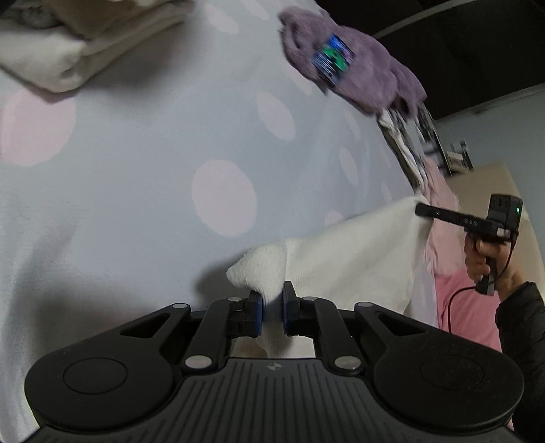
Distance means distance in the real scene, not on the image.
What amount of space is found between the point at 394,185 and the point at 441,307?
510 millimetres

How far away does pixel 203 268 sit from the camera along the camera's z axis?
0.194 meters

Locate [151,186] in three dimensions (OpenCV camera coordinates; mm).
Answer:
(-90, -35, 175)

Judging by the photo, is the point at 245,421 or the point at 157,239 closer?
the point at 245,421

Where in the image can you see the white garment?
[358, 259]

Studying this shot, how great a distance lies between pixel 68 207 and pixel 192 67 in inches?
7.48

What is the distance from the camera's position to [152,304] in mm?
158

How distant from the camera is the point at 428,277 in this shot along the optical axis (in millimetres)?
710

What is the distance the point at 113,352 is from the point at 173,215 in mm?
136

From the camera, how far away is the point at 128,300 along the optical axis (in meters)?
0.147

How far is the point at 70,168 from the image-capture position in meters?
0.131

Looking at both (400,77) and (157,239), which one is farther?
(400,77)

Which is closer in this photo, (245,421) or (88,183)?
(245,421)

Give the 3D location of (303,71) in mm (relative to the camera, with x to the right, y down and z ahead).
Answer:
(54, -287, 389)

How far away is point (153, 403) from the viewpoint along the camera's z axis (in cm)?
4.5

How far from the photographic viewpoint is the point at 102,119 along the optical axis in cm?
15.0

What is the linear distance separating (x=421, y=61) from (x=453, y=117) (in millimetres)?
471

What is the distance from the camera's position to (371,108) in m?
0.574
